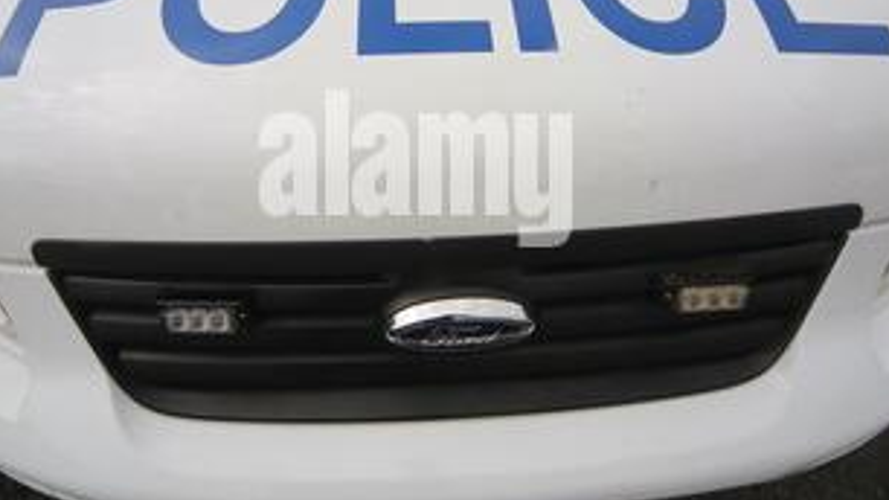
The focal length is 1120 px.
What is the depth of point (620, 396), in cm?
162.8
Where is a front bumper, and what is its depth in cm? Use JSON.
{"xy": [431, 460], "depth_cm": 157.3}
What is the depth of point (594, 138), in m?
1.429
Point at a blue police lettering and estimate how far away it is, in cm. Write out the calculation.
Location: (440, 36)
Edges: (21, 1), (884, 27)
Span in pixels = sqrt((884 - 21)**2 + (27 - 1)**2) = 863 px
Physical span ~ 118.7 cm
Distance from the camera = focal length * physical span / span in pixels = 1120 * 118.7 / 863 = 154.0 cm
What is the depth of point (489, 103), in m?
1.433
